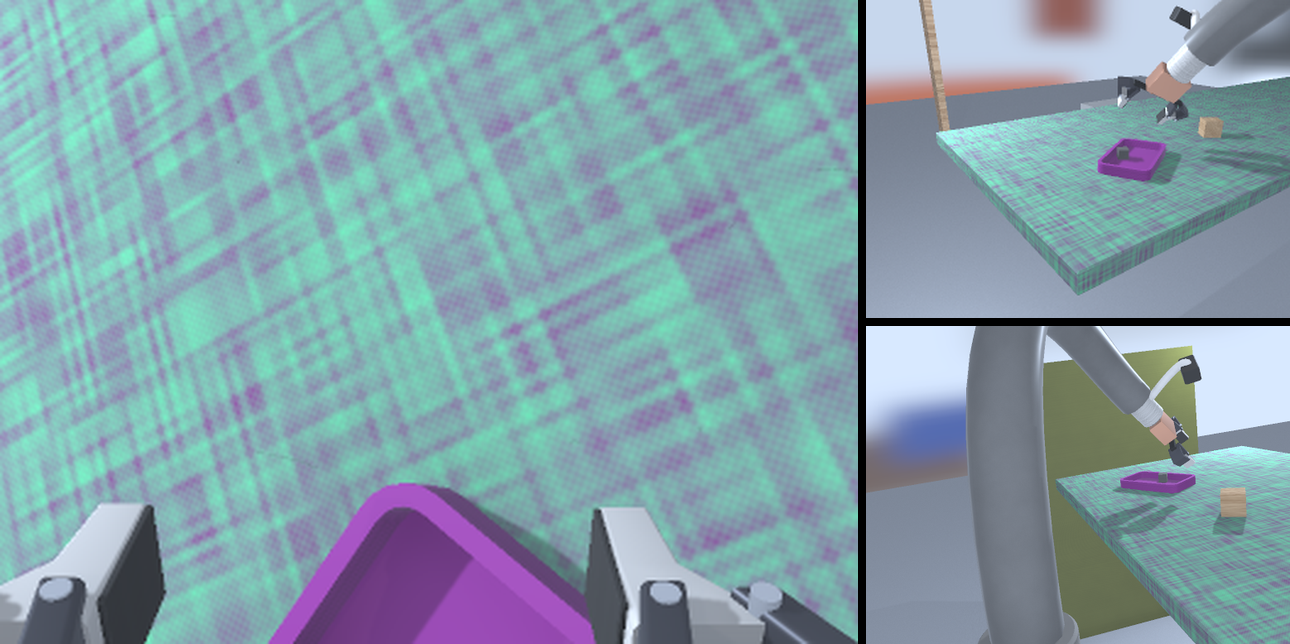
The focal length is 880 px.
far object pixel (765, 276) vs pixel (55, 491):
pixel (55, 491)
pixel (306, 379) camera depth:
26 cm
d(pixel (258, 206), pixel (546, 520)):
13 cm
Distance (pixel (306, 379), pixel (765, 276)):
13 cm
nearer to lens (pixel (747, 147) / pixel (258, 206)):
pixel (747, 147)
